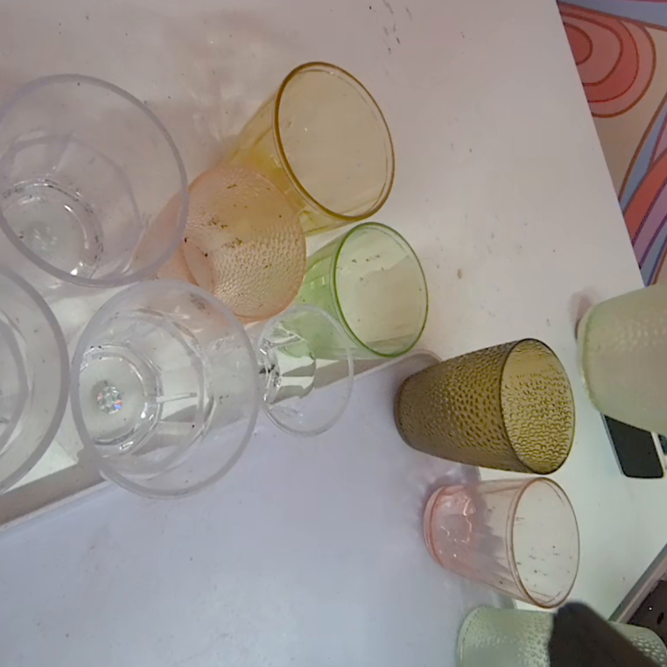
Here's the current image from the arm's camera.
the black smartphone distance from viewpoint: 564mm.
